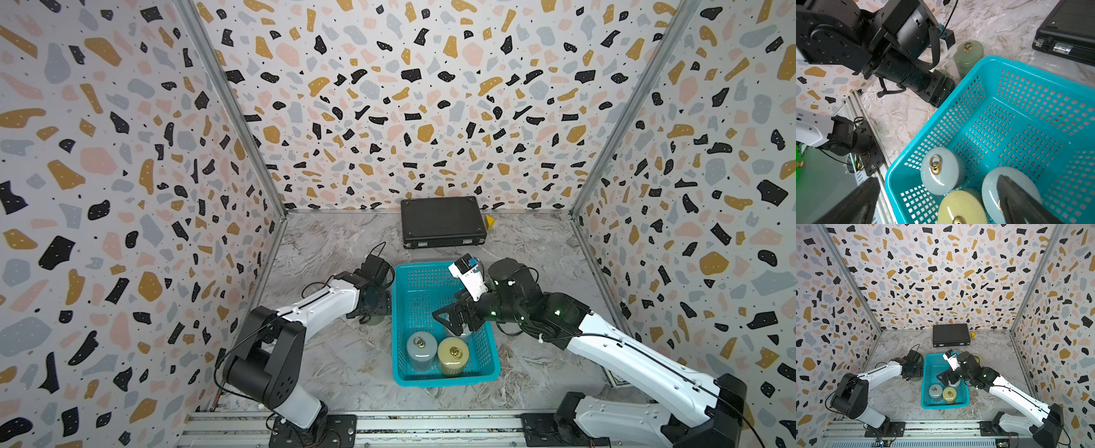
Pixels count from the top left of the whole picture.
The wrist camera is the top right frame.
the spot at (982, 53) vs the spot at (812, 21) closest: The spot at (812, 21).
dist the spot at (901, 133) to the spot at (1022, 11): 22 inches.
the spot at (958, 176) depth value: 9 inches.
